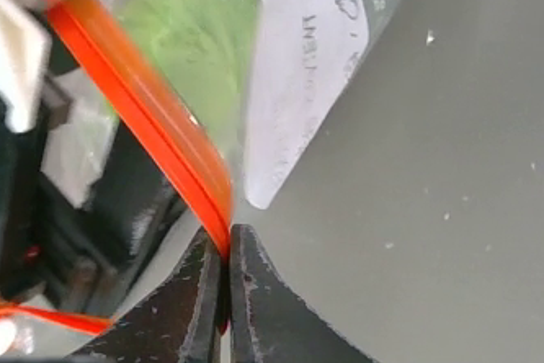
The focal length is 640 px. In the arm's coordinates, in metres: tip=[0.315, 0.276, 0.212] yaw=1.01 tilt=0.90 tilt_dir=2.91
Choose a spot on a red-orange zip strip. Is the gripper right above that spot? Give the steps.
Red-orange zip strip: pixel (138, 103)
Where the gripper would land: (373, 177)
Error right in the image ≈ -0.010 m
Error up in the image ≈ 0.031 m
Image right, in the arm's axes = (cos(yaw), sin(yaw)) = (cos(1.01), sin(1.01)) = (0.532, 0.847)
Image up, in the arm's axes = (-sin(yaw), cos(yaw)) = (-0.847, 0.532)
Move = error right × image right + error up × image up = -0.010 × (0.532, 0.847) + 0.031 × (-0.847, 0.532) = (-0.032, 0.008) m
New position = tip + move = (0.315, 0.276) + (-0.032, 0.008) = (0.283, 0.284) m
Length of the move = √((-0.032)² + 0.008²) = 0.033 m
Lined up (within 0.02 m)? 0.033 ≥ 0.02, so no
